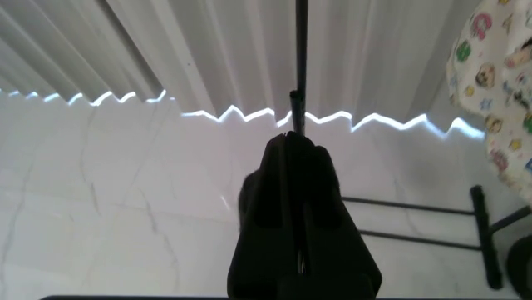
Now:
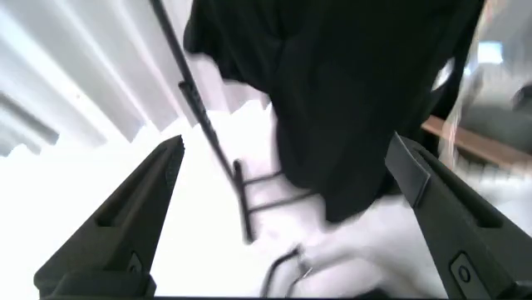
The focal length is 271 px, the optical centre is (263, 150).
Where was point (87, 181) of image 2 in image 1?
[172, 140]
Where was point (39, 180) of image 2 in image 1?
[136, 125]
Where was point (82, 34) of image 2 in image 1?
[212, 10]
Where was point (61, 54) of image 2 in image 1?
[189, 24]
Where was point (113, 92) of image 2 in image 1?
[219, 68]
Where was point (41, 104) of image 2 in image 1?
[159, 62]
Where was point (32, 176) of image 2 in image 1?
[132, 120]
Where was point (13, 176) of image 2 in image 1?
[119, 114]
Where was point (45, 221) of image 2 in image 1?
[130, 162]
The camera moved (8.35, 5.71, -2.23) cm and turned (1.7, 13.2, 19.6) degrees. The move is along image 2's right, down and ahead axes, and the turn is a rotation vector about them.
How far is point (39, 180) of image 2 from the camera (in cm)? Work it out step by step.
Same point in image 1: (136, 125)
Lens distortion: small
Corrected for the turn = (136, 125) rotated by (-1.7, -13.2, -19.6) degrees = (50, 192)
Shift in y = 192 - 180 = 12 px
Pixels from centre = 192 - 150 = 42 px
Depth = (focal length × move down - pixels from centre × move ahead) / shift = (271 × 5.71 - 42 × (-2.23)) / 12 = (1547.41 - (-93.66)) / 12 = 1641.07 / 12 = 136.8 cm
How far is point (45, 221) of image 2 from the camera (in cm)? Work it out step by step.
Same point in image 1: (130, 162)
Lens distortion: small
Corrected for the turn = (130, 162) rotated by (-1.7, -13.2, -19.6) degrees = (57, 235)
Shift in y = 235 - 221 = 14 px
Pixels from centre = 235 - 150 = 85 px
Depth = (focal length × move down - pixels from centre × move ahead) / shift = (271 × 5.71 - 85 × (-2.23)) / 14 = (1547.41 - (-189.55)) / 14 = 1736.96 / 14 = 124.1 cm
